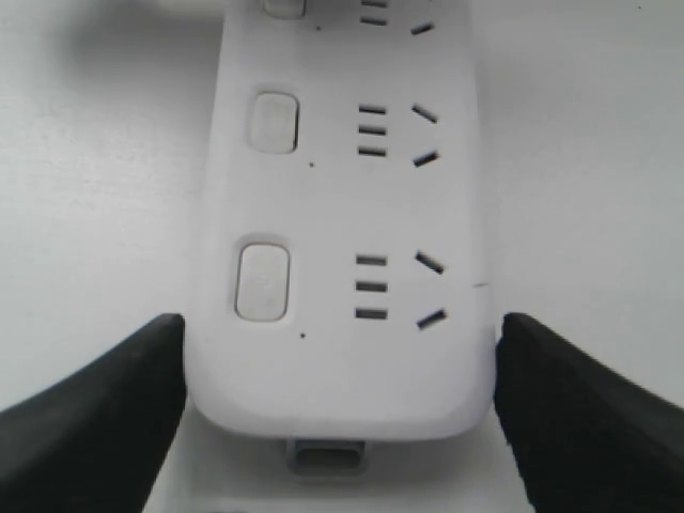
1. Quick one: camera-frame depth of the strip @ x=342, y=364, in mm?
111 millimetres
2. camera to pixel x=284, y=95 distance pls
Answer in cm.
13.1 centimetres
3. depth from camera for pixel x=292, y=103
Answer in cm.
13.1 centimetres
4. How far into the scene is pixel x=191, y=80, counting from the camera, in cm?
16.8 centimetres
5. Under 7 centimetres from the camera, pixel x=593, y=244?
Nope
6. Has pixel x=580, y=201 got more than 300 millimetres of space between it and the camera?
Nope
